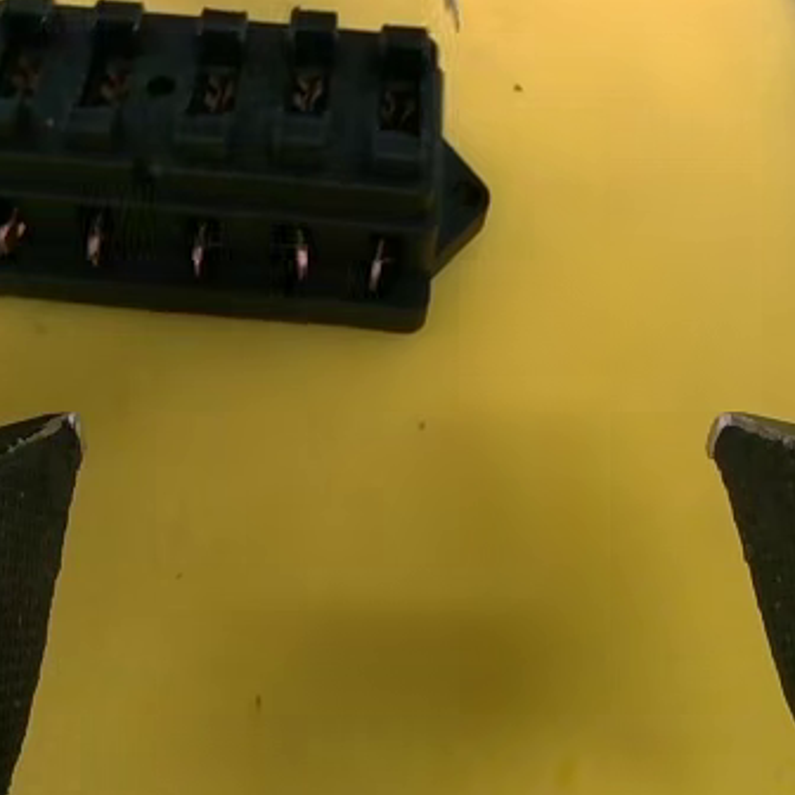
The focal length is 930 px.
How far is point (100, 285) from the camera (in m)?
0.147
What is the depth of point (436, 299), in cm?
15.1
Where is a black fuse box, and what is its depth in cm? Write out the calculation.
Position in the image: (216, 162)
Edges: (161, 309), (187, 17)
Span in the image = sqrt((187 - 161)^2 + (309 - 17)^2) = 293 px
Real span: about 4.6 cm
Distance = focal length * real span / span in the image = 930 * 4.6 / 293 = 14.6 cm
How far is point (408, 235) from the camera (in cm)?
13.7
